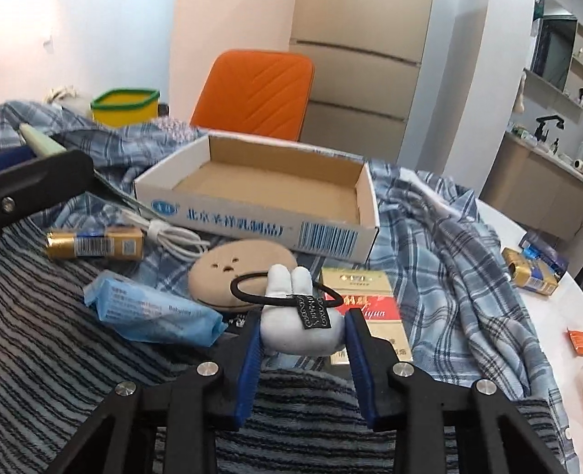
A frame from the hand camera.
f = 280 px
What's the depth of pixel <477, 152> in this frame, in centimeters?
approx. 104.3 cm
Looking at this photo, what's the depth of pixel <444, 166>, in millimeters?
approx. 1148 mm
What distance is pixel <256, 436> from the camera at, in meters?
approx. 0.100 m
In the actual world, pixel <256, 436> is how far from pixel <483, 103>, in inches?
approx. 53.2 in
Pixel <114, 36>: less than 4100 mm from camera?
yes
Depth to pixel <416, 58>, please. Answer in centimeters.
approx. 84.3 cm
